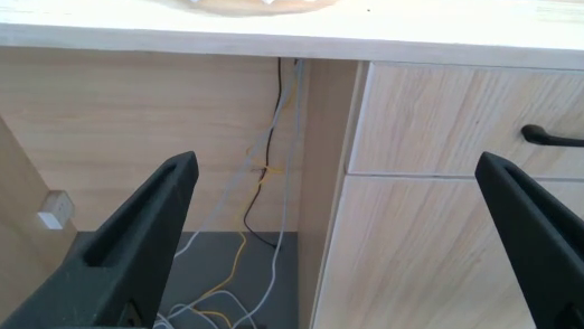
The spot at pixel (355, 21) sits 30.4 cm from the camera.
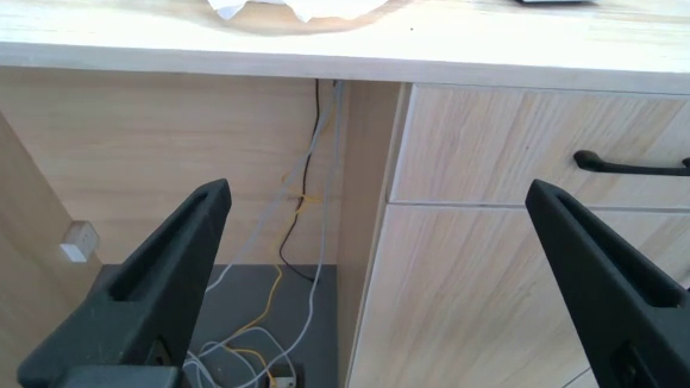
The spot at pixel (23, 286) sits 88.8 cm from the camera.
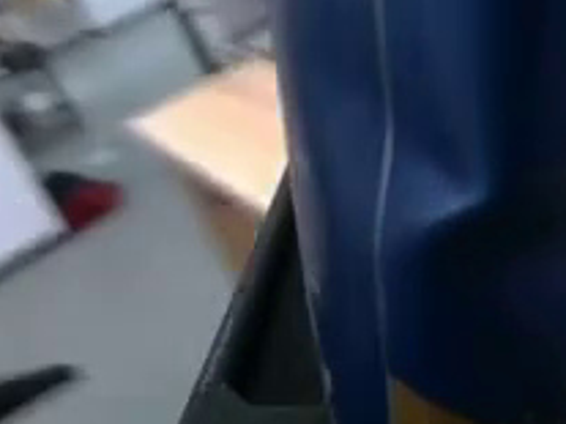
The spot at pixel (356, 395) sits 6.4 cm from the camera.
